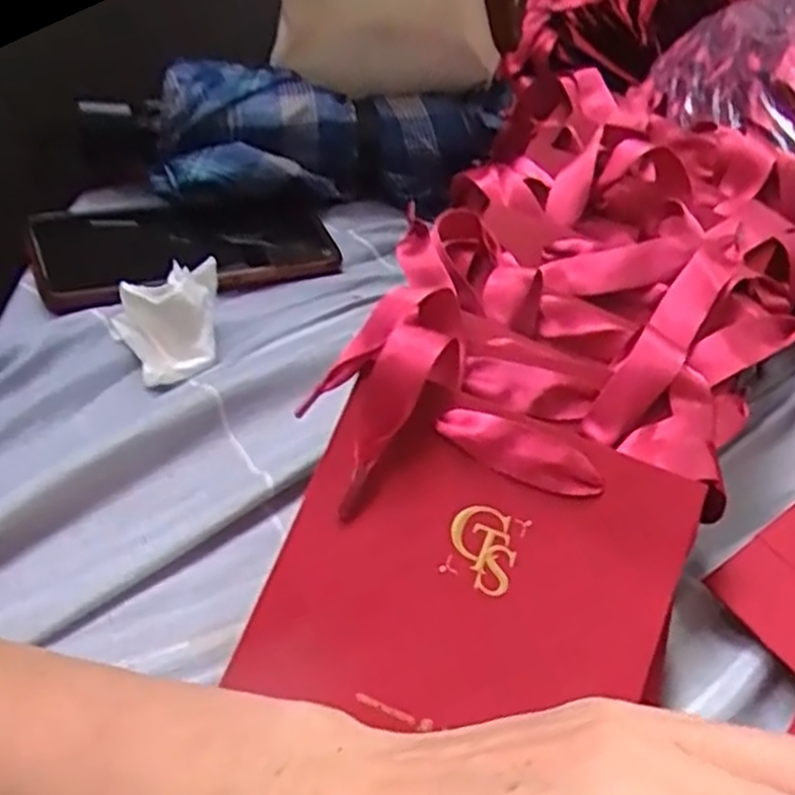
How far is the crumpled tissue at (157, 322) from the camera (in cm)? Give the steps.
Edge pixels: (173, 262), (173, 385)
Physical span ≈ 6.0 cm
Apparent span = 385 − 262 = 123 px
Focal length ≈ 780 px
Depth = focal length × physical span / apparent span = 780 × 6.0 / 123 = 38.0 cm
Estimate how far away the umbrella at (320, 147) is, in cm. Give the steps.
Edge pixels: (78, 103), (501, 125)
Physical span ≈ 27.5 cm
Apparent span = √((501 − 78)² + (125 − 103)²) = 424 px
Depth = focal length × physical span / apparent span = 780 × 27.5 / 424 = 50.6 cm
